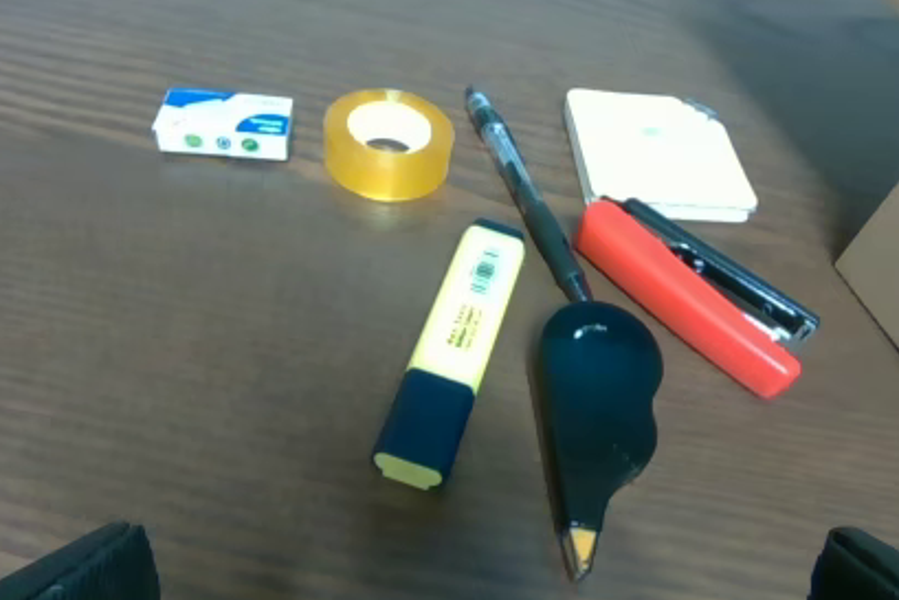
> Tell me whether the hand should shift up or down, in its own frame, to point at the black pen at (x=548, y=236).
down
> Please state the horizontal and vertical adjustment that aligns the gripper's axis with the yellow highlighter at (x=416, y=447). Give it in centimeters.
left by 1.8 cm / down by 5.9 cm
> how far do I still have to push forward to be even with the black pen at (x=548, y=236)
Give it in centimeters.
20.9 cm
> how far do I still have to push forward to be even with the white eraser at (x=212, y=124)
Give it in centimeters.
22.6 cm
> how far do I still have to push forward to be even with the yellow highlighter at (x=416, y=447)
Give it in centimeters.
10.6 cm
